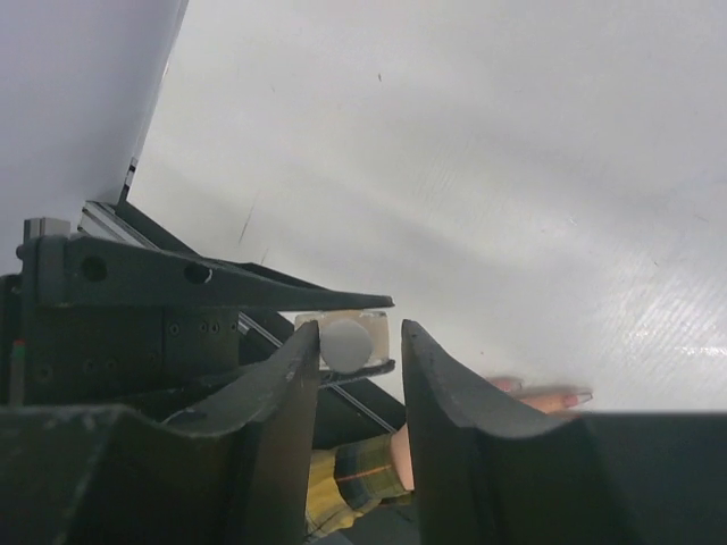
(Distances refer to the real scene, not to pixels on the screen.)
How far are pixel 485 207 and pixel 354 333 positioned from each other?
26.7cm

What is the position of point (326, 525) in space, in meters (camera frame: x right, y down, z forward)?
(-0.036, 0.232, 0.413)

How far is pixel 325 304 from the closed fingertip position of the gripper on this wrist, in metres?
0.029

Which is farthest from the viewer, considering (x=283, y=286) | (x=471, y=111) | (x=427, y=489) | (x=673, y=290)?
(x=471, y=111)

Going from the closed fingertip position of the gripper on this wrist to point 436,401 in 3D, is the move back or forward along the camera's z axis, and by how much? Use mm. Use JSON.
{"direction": "back", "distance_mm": 67}

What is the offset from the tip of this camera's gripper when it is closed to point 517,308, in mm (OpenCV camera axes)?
(134, 9, 236)

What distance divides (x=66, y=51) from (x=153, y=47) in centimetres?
11.3

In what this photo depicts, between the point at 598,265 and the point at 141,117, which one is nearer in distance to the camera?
the point at 598,265

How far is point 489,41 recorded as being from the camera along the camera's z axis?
38.4cm

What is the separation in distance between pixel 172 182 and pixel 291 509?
56.2 cm

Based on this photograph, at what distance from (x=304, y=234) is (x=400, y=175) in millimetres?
124

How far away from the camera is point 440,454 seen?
0.073 meters

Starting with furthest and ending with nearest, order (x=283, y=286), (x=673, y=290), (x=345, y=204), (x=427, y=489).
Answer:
1. (x=345, y=204)
2. (x=673, y=290)
3. (x=283, y=286)
4. (x=427, y=489)

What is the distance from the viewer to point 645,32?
0.334 meters

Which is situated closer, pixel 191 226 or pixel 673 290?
pixel 673 290

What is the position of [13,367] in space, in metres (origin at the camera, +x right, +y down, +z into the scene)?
(-0.103, 0.026, 0.129)

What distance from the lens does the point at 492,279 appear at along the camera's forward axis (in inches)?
15.51

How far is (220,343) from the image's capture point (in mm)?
196

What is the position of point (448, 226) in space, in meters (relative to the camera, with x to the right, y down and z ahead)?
(0.077, -0.048, 0.409)

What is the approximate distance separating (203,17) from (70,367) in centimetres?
53.1

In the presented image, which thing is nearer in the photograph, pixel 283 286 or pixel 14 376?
pixel 14 376

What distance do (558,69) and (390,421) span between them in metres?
0.354

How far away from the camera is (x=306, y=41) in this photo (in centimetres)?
46.6

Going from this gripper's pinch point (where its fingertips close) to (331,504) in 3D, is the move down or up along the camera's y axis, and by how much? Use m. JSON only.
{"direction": "down", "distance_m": 0.191}

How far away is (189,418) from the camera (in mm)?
72

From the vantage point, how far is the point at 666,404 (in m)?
0.341

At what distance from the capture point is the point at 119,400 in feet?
0.439
